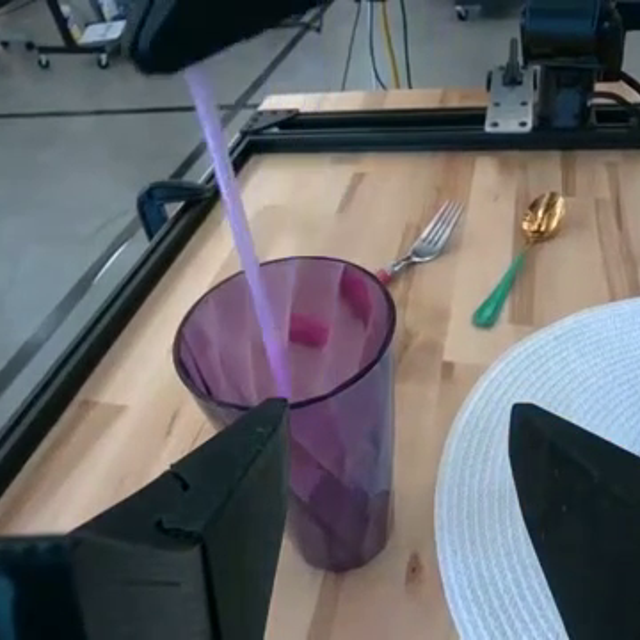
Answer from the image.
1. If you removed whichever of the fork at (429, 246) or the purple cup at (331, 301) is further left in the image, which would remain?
the fork
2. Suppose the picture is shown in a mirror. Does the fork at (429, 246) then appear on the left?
yes
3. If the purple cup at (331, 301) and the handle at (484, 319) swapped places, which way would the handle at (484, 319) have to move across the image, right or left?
left
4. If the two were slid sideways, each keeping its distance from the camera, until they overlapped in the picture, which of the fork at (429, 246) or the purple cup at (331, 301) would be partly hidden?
the fork
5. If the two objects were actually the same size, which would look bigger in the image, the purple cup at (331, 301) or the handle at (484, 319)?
the purple cup
